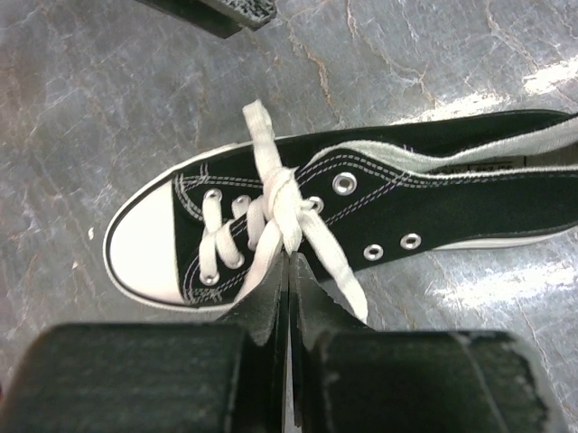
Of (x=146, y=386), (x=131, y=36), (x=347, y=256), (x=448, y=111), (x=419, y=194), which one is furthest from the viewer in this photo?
(x=131, y=36)

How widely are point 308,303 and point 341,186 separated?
64 mm

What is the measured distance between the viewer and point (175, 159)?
0.231m

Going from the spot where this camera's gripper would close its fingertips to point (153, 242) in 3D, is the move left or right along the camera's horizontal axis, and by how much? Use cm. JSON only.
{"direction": "left", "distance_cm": 7.4}

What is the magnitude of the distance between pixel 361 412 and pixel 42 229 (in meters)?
0.300

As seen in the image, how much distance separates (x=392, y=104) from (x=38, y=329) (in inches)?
11.60

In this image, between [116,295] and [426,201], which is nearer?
[426,201]

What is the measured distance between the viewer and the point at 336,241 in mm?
159

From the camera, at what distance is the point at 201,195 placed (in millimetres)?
186

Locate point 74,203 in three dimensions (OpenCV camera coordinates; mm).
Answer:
(-158, -10, 252)

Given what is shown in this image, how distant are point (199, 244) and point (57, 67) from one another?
189mm

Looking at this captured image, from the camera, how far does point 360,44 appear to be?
20.1cm

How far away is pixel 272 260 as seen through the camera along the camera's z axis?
0.463 ft

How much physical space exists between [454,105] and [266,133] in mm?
103

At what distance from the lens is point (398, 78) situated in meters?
0.196

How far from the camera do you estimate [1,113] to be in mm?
268

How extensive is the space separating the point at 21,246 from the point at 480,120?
31.6cm

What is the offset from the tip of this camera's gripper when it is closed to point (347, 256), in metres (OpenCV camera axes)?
(0.027, 0.000, 0.018)

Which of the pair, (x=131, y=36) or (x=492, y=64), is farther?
(x=131, y=36)

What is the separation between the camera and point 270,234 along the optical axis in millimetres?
142

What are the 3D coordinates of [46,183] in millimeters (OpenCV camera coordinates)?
(-182, -25, 258)

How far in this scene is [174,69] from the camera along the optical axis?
0.231 meters

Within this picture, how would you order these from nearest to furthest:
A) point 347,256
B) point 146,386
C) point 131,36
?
point 146,386 < point 347,256 < point 131,36

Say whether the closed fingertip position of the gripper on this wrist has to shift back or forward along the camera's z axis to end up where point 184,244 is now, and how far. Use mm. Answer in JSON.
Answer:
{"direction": "forward", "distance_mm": 34}

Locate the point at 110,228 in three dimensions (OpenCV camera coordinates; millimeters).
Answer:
(-104, 6, 199)

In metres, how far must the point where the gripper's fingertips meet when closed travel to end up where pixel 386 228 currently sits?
0.045

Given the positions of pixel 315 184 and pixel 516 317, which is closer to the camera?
pixel 315 184
